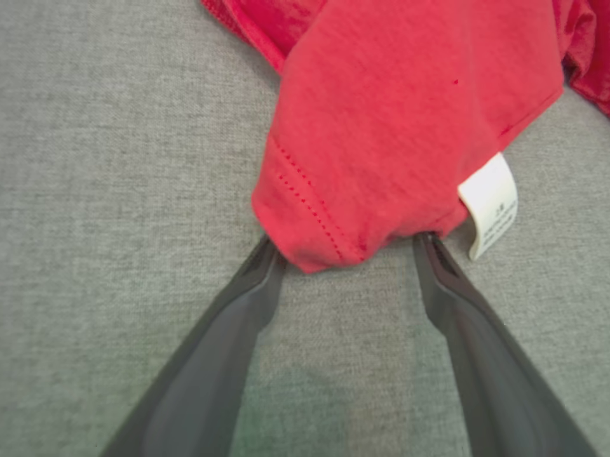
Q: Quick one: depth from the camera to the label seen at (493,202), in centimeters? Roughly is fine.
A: approx. 9 centimeters
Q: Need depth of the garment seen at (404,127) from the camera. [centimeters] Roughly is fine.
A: approx. 9 centimeters
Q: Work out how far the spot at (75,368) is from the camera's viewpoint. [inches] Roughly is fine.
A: approx. 3 inches
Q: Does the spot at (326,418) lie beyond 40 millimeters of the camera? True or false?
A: true
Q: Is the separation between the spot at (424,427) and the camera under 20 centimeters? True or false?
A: true
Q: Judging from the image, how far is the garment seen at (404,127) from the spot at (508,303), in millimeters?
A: approx. 73 millimeters
